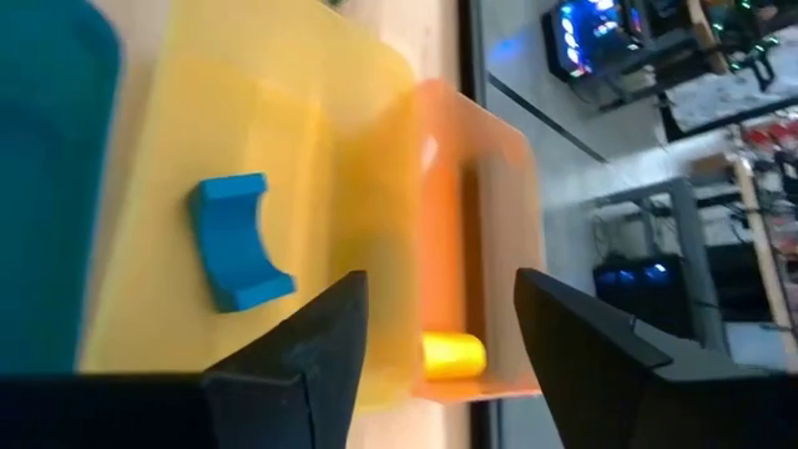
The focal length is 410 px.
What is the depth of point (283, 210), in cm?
23.4
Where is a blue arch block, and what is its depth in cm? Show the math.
Pixel: (238, 241)
Opposite edges: (221, 177), (256, 306)
Apparent span = √((256 − 221)² + (306 − 177)²) = 134 px
Real span ≈ 5.9 cm
Depth = focal length × real span / apparent span = 410 × 5.9 / 134 = 18.1 cm
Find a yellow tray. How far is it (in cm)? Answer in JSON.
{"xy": [249, 164], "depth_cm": 22.6}
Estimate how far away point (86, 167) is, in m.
0.148
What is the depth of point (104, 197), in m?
0.175
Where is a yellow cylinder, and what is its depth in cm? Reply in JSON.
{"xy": [453, 353], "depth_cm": 25.9}
